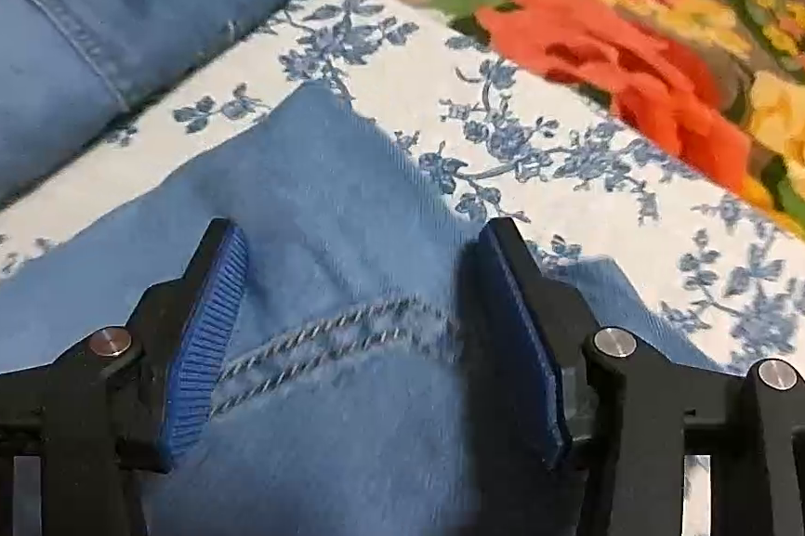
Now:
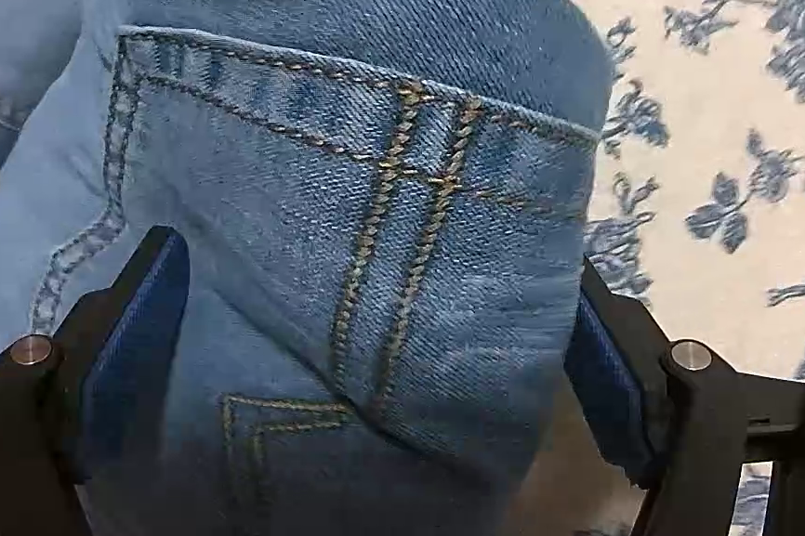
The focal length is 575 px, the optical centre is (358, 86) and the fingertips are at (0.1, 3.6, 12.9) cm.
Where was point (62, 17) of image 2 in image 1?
[72, 100]
